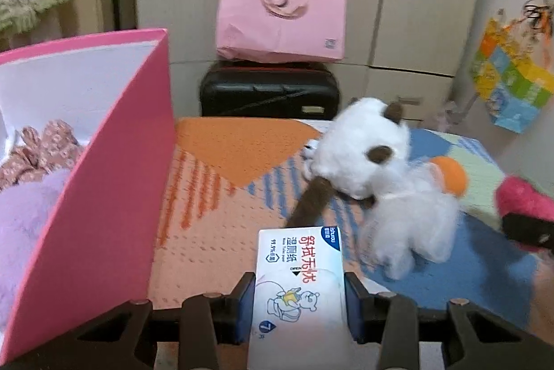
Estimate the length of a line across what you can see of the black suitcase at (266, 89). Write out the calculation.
Actual size ≈ 33.9 cm
Edge pixels: (199, 88), (339, 91)
Size in pixels = sqrt((339 - 199)^2 + (91 - 88)^2) = 140 px
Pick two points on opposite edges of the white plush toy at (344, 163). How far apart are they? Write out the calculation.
Actual size ≈ 11.1 cm
Edge pixels: (293, 212), (402, 110)
Size in pixels = sqrt((402 - 293)^2 + (212 - 110)^2) = 149 px
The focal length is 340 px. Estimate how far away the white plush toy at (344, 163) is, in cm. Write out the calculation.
Distance from the camera = focal length * actual size / size in pixels = 340 * 11.1 / 149 = 25.3 cm
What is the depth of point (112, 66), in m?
0.24
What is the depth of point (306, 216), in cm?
23.9
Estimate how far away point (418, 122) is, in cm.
115.3
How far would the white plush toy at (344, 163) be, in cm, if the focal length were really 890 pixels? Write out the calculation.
Distance from the camera = focal length * actual size / size in pixels = 890 * 11.1 / 149 = 66.3 cm
